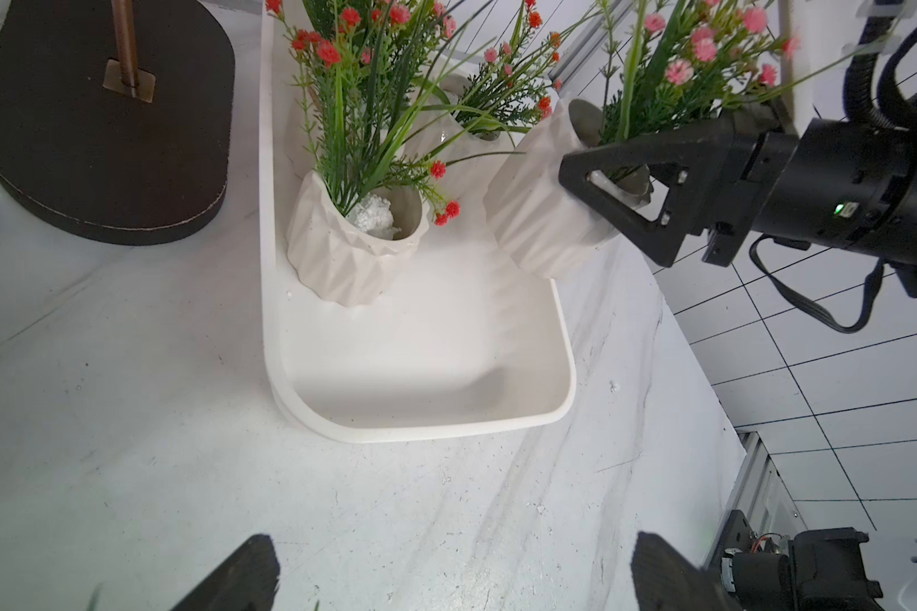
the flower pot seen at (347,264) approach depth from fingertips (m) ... 0.190
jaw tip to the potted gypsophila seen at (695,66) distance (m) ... 0.234
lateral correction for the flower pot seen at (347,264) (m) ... 0.066 left
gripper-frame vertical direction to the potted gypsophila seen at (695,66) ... up
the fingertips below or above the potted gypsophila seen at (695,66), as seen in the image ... below
